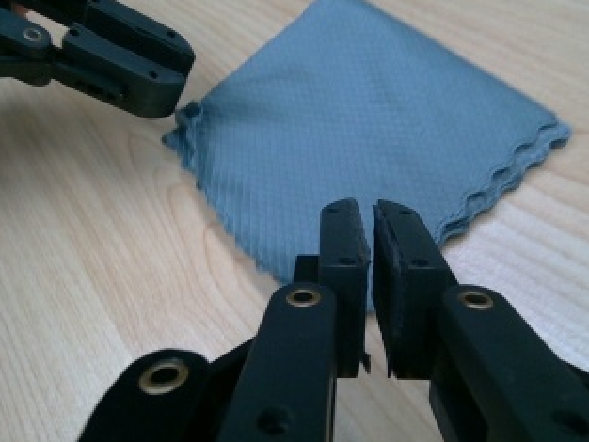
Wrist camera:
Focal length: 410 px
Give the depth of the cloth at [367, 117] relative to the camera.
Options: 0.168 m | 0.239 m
0.168 m
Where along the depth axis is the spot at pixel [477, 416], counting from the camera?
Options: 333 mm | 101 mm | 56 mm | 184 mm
56 mm
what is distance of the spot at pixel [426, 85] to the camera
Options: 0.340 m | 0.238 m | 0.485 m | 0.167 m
0.167 m
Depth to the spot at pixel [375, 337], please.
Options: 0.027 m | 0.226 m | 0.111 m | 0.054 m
0.111 m
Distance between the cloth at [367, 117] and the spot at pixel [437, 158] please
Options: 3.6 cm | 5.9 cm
3.6 cm
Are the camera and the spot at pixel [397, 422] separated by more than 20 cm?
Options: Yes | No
No
